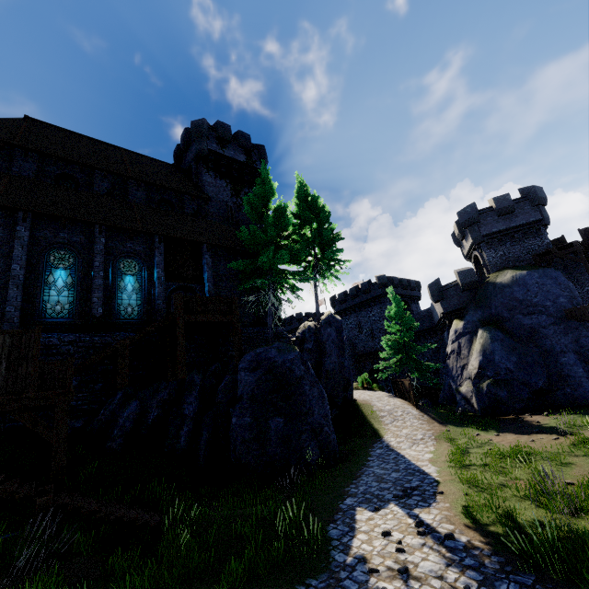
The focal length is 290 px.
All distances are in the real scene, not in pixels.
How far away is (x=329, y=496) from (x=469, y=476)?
504 cm

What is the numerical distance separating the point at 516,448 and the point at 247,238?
1703cm

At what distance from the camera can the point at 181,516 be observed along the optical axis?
1022 cm

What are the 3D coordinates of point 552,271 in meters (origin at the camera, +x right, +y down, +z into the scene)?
(19.57, -1.71, 22.33)

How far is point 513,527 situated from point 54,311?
728 inches

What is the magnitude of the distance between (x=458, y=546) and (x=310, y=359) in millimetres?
13319

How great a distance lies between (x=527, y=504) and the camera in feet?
26.1

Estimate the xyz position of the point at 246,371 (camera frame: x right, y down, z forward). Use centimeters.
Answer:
(-240, 382, 1466)

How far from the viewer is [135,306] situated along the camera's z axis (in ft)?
52.9

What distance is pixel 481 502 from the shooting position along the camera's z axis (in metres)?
8.46

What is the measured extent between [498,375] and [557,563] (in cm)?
1742

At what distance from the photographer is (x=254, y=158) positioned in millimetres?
29797

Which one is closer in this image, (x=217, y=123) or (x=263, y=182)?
(x=263, y=182)

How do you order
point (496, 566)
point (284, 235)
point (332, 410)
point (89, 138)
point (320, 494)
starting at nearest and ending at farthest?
point (496, 566) < point (320, 494) < point (284, 235) < point (332, 410) < point (89, 138)

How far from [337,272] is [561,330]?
15.8 metres

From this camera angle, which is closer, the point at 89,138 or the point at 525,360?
the point at 525,360

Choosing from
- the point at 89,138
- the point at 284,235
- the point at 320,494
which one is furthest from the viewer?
the point at 89,138

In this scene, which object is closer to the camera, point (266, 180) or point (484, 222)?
point (266, 180)

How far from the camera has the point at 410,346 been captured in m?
27.4

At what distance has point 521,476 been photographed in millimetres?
9781

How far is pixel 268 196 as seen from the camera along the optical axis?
790 inches

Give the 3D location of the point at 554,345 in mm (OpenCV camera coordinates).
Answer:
(17353, 3409, 19656)

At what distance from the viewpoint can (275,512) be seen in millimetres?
9914
